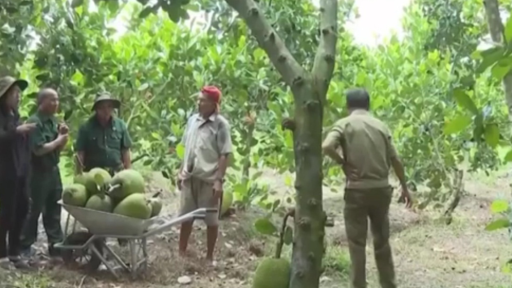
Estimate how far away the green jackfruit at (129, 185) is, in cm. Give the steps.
Opposite edges: (109, 193), (144, 180)
True size ≈ 28.0 cm
Size in the image = √((144 − 109)² + (193 − 180)²) = 37 px
Focal length ≈ 770 px
Distance = focal length × true size / size in the image = 770 × 28.0 / 37 = 582.7 cm
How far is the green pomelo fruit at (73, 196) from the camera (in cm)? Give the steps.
Opposite edges: (62, 195), (87, 195)
True size ≈ 18.9 cm
Size in the image = 87 − 62 = 25 px
Distance = focal length × true size / size in the image = 770 × 18.9 / 25 = 582.1 cm
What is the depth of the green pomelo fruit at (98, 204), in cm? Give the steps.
Opposite edges: (86, 202), (112, 206)
True size ≈ 19.8 cm
Size in the image = √((112 − 86)² + (206 − 202)²) = 26 px
Distance = focal length × true size / size in the image = 770 × 19.8 / 26 = 586.4 cm
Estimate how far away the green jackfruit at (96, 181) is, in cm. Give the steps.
Opposite edges: (85, 179), (111, 179)
True size ≈ 19.6 cm
Size in the image = 111 − 85 = 26 px
Distance = focal length × true size / size in the image = 770 × 19.6 / 26 = 580.5 cm
